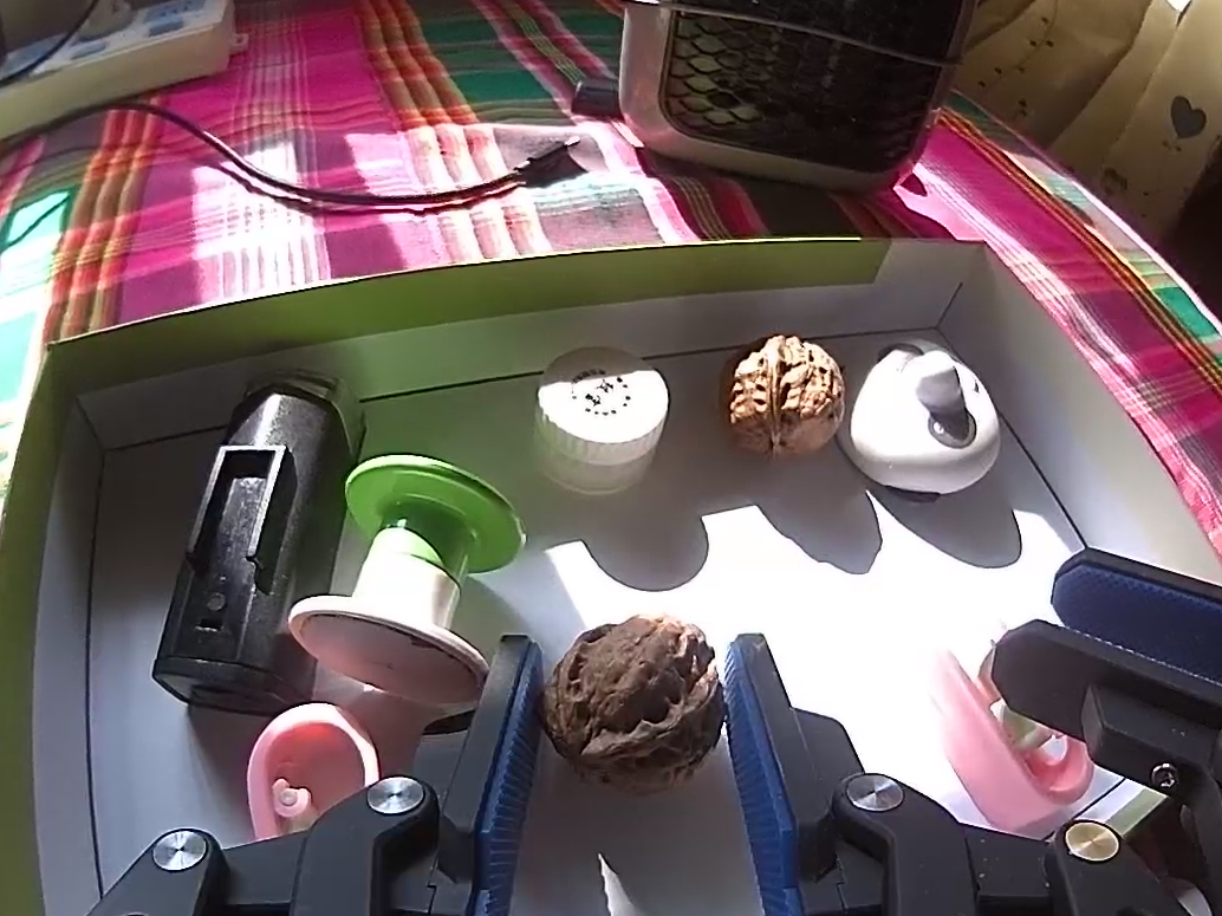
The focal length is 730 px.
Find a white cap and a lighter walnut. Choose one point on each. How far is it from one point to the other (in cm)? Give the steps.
White cap: at (600, 403), depth ~ 14.5 cm
Lighter walnut: at (782, 394), depth ~ 15.2 cm
Offset in the image plane ~ 3.8 cm
Depth offset = 15.2 - 14.5 = 0.7 cm
Total distance = sqrt(offset in the image plane**2 + depth offset**2) = sqrt(3.8**2 + 0.7**2) = 3.9 cm
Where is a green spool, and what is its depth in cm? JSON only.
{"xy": [418, 563], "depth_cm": 11.2}
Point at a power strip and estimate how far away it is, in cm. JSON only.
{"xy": [76, 60], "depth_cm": 22.4}
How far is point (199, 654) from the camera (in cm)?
10.0
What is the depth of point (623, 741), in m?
0.101
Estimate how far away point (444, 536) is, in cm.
11.7
